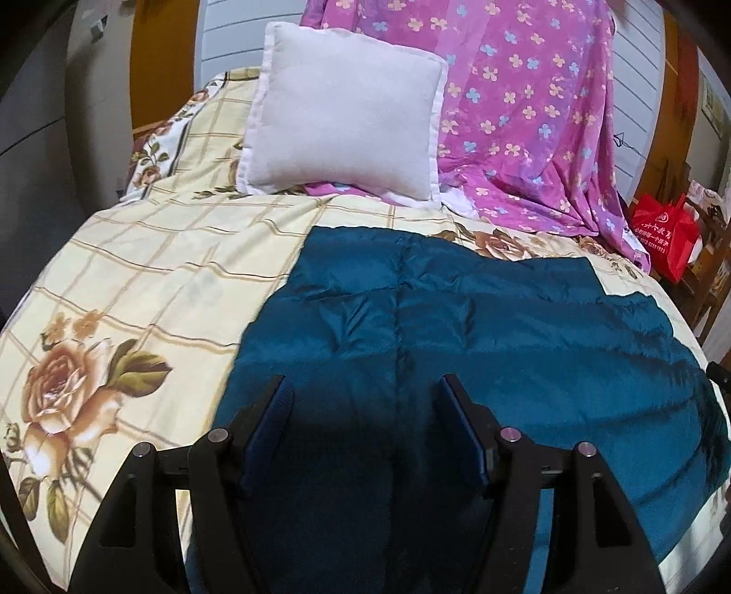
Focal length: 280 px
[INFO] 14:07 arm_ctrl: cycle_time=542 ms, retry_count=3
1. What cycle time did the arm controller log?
542 ms
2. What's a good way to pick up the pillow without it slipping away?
Pinch it firmly by an edge or corner
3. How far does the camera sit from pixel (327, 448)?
The depth is 0.108 meters.
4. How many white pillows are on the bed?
Just one
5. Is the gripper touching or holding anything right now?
Its fingers appear to be touching the blue quilted fabric on the bed.
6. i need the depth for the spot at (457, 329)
About 0.156 meters from the camera.
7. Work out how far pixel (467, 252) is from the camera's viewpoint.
It's roughly 0.226 meters from the lens.
